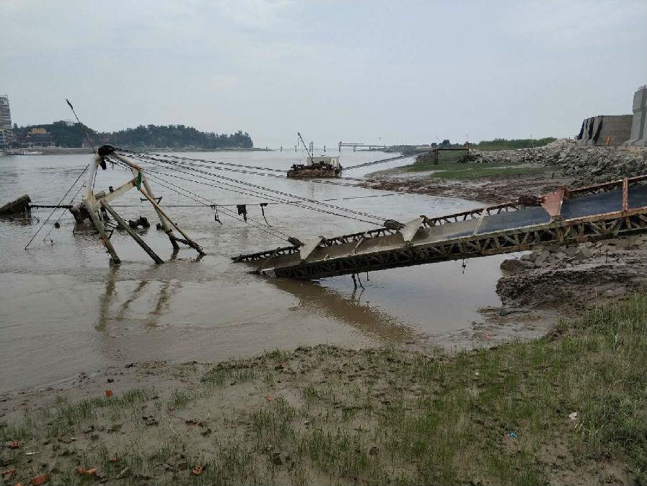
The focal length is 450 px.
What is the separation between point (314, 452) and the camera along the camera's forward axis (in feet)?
17.5

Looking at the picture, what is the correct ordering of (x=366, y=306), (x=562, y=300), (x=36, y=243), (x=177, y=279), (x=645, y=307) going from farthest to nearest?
(x=36, y=243)
(x=177, y=279)
(x=366, y=306)
(x=562, y=300)
(x=645, y=307)

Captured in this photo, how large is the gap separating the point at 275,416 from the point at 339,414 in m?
0.89

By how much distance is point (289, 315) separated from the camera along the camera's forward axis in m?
12.6

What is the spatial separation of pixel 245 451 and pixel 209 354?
15.4 ft

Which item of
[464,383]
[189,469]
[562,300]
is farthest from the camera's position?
[562,300]

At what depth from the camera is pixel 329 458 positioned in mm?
5222

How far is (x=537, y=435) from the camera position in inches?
213

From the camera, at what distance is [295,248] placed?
16.3m

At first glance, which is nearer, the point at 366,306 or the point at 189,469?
the point at 189,469

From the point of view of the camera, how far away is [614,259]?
12.9 meters

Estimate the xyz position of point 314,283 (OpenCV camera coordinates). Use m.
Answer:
(-0.31, 1.43, 15.76)

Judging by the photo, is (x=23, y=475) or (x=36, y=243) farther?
(x=36, y=243)

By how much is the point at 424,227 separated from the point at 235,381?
8.48m

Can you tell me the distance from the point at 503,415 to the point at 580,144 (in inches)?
2118

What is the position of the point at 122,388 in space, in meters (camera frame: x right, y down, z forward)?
(-3.58, 2.59, 7.94)

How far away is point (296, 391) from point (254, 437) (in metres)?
1.47

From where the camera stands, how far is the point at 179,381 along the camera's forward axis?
8002 millimetres

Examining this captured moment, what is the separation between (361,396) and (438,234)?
7955 mm

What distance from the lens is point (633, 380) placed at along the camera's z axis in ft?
20.1

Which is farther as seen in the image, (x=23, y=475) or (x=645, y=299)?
(x=645, y=299)

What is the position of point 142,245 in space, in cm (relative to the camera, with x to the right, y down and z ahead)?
(-731, 12, 1802)

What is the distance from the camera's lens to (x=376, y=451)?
17.3 feet
